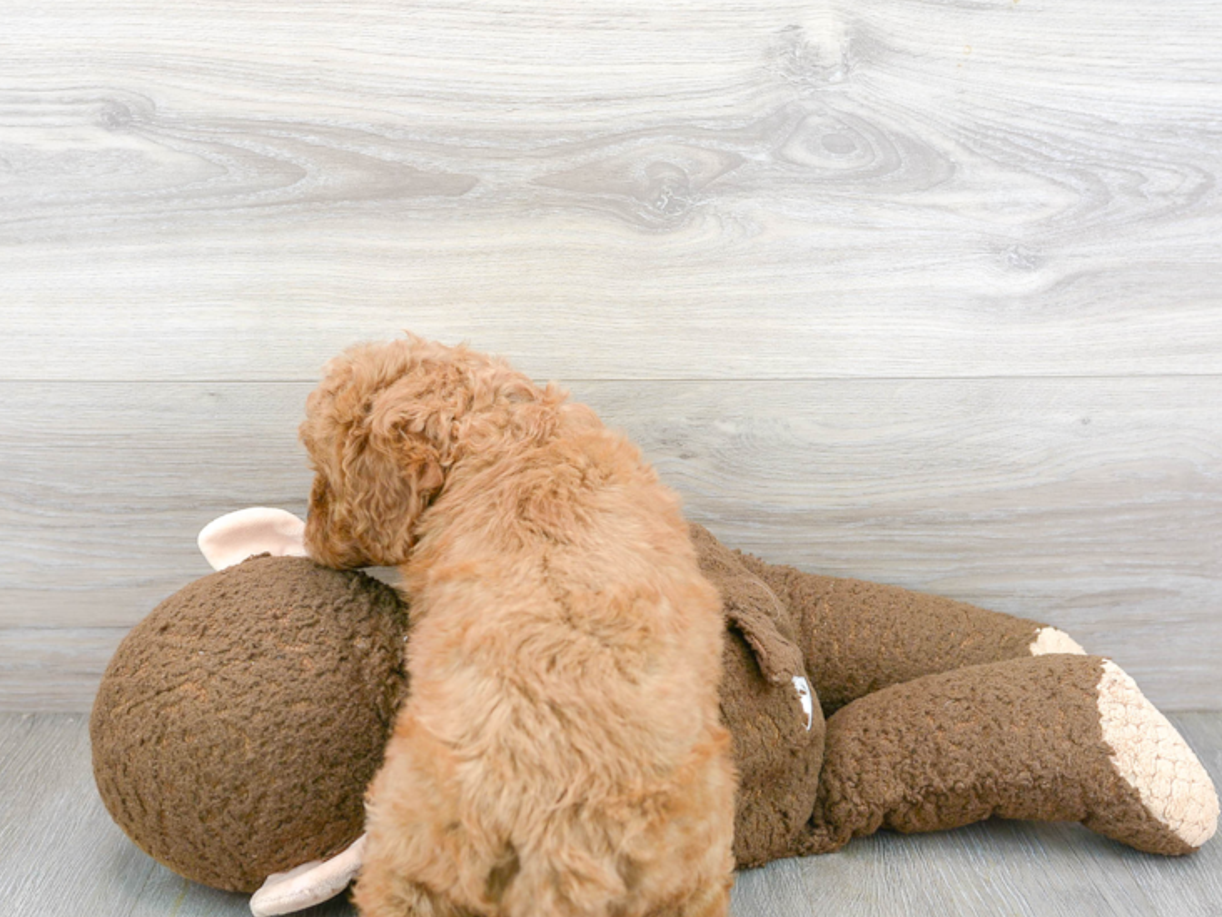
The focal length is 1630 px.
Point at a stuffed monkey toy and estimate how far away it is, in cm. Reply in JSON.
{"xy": [793, 694], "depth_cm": 94.2}
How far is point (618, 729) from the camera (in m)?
0.77
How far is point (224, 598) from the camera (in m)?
0.91
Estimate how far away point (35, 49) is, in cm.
102.0
